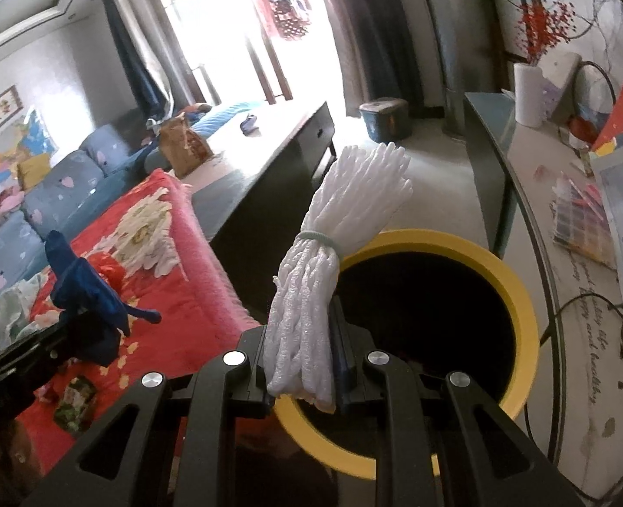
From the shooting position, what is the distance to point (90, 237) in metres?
0.53

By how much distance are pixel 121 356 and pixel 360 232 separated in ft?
0.88

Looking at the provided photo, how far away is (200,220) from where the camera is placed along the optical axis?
2.234ft

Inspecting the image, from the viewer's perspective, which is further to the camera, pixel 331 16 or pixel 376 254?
pixel 331 16

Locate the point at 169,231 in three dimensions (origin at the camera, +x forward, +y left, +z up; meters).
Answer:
(0.365, 0.215, 0.033)

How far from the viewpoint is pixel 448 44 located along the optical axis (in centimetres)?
101.2

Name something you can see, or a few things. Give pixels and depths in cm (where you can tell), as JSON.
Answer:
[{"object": "cluttered glass-topped table", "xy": [502, 134]}, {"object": "bin", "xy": [515, 290], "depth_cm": 20.8}]

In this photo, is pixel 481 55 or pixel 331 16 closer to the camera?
pixel 481 55

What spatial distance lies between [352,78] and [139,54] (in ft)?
7.01

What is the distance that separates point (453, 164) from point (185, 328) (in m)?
1.45

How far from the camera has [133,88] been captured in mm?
1927

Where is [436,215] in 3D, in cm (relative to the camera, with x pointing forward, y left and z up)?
(103.6, -53.0, 15.8)

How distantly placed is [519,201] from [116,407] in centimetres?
63.9

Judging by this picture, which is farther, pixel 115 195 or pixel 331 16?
pixel 115 195

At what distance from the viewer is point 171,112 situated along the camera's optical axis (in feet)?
7.08

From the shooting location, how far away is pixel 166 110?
2113 millimetres

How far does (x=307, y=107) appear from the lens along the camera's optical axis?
1.27 metres

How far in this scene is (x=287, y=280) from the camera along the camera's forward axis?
10.5 cm
